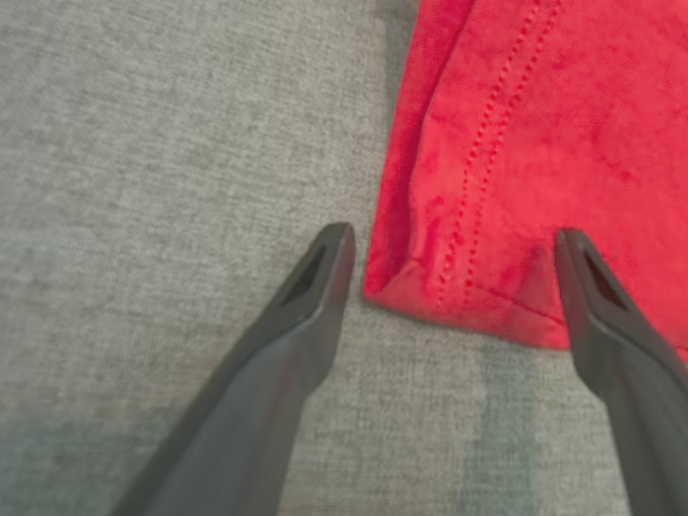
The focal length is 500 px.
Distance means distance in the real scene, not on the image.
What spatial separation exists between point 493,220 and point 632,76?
47mm

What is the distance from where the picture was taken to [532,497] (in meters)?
0.094

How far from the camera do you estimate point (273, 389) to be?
0.240 feet

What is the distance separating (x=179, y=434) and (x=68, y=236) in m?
0.041

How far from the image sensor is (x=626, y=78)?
97mm

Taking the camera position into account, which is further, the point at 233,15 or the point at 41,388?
the point at 233,15

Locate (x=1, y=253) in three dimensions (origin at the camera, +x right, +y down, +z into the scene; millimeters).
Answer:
(-52, -1, 85)

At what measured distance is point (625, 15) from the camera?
3.74 inches

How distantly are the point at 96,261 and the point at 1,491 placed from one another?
0.034m

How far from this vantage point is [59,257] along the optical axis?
3.42 inches

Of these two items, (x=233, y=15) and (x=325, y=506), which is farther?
(x=233, y=15)

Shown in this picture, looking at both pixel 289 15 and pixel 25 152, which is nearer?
pixel 25 152

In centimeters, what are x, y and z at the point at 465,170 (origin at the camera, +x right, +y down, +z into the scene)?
(2.4, -1.7, 9.5)

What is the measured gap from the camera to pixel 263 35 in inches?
4.23

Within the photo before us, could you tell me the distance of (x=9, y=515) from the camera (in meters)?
0.078

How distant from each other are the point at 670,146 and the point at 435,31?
0.060m

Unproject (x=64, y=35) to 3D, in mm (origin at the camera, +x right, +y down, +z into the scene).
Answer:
(-51, -41, 97)

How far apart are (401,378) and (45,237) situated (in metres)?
0.064

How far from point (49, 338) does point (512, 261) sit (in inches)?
3.09

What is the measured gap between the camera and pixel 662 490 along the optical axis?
0.056 m

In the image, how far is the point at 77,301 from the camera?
8.6 centimetres
